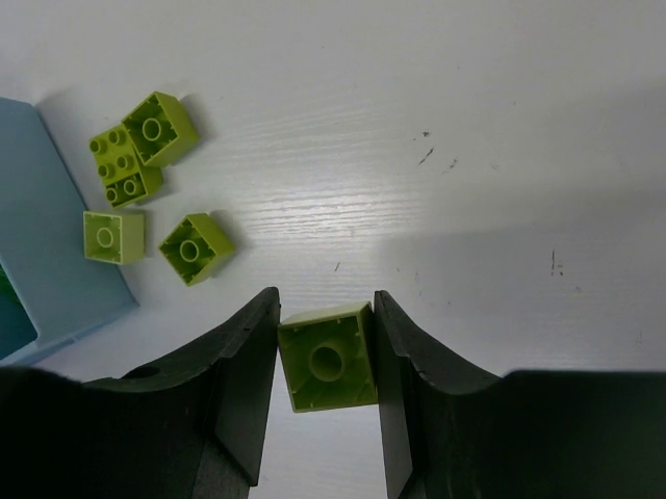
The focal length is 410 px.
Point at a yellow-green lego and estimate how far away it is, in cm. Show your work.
Pixel: (198, 246)
Opposite edges: (174, 267), (218, 227)
Apparent span = sqrt((218 - 174)^2 + (267 - 227)^2) = 59 px
True span: about 3.6 cm
Distance from the camera = focal length * true span / apparent span = 410 * 3.6 / 59 = 25.0 cm
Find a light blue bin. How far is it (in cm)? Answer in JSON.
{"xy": [70, 295], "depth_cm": 24.8}
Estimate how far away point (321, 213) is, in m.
0.24
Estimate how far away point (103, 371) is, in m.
0.31
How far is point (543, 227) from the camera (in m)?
0.21
